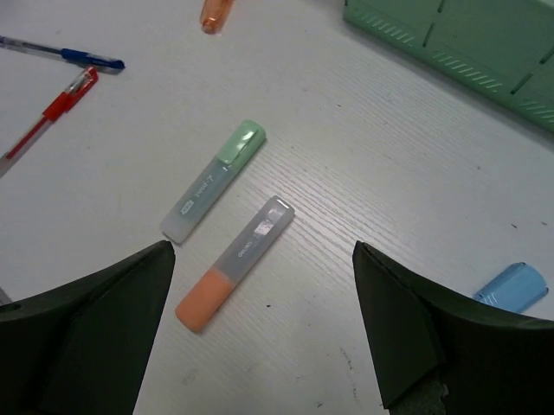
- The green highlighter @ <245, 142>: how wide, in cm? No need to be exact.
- That'd be about 2 cm.
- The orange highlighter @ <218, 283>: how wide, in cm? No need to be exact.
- That'd be about 2 cm.
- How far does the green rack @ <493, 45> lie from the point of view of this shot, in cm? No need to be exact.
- Depth: 24 cm.
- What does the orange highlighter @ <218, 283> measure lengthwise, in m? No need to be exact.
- That's around 0.12 m.
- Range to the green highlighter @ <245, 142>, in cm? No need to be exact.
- It's about 28 cm away.
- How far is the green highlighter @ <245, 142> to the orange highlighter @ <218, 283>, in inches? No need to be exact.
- I get 5 in.
